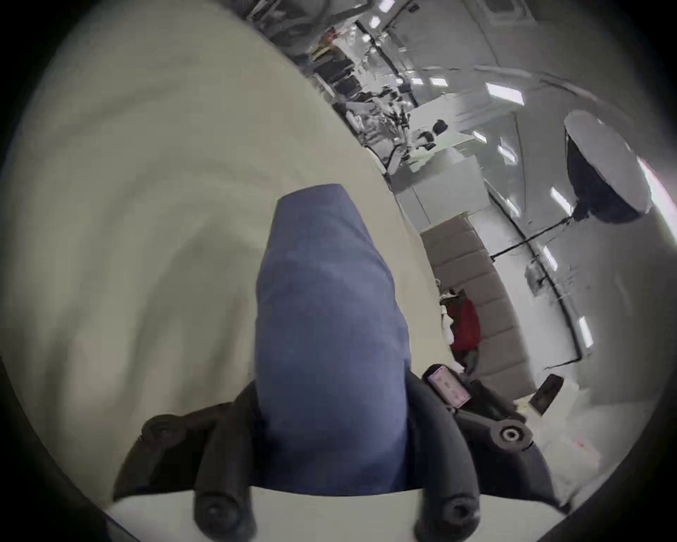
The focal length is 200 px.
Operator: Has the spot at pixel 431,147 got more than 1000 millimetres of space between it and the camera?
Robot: yes
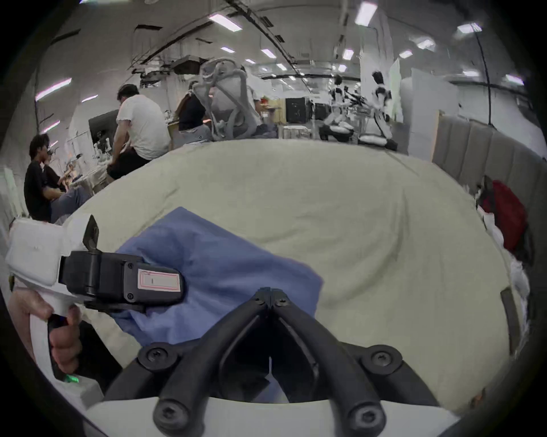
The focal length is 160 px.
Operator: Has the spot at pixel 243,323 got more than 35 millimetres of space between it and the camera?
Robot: yes
